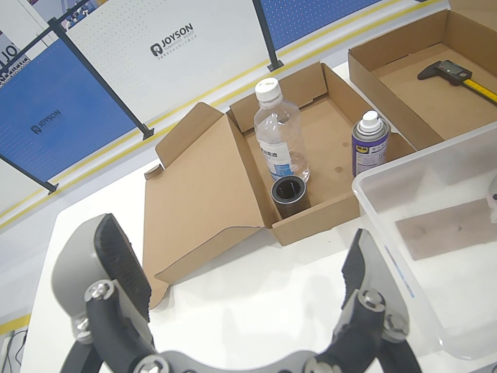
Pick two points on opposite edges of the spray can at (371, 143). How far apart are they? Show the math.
Physical size ≈ 4.3 cm
Opposite edges: (352, 142), (386, 144)
Size in the image = √((386 − 352)² + (144 − 142)²) = 34 px
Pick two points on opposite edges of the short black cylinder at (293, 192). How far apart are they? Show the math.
Physical size ≈ 4.9 cm
Opposite edges: (274, 202), (306, 187)
Size in the image = √((306 − 274)² + (202 − 187)²) = 35 px
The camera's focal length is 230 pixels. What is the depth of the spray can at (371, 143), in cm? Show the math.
Depth = focal length × physical size / size in the image = 230 × 4.3 / 34 = 29.1 cm
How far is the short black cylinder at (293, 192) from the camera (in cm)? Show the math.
Depth = focal length × physical size / size in the image = 230 × 4.9 / 35 = 32.2 cm
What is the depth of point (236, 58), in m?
2.15
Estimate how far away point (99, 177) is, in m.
2.56
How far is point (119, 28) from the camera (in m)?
1.80
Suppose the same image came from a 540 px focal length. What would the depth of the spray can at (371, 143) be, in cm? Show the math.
Depth = focal length × physical size / size in the image = 540 × 4.3 / 34 = 68.3 cm
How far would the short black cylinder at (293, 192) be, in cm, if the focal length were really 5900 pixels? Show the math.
Depth = focal length × physical size / size in the image = 5900 × 4.9 / 35 = 826.0 cm
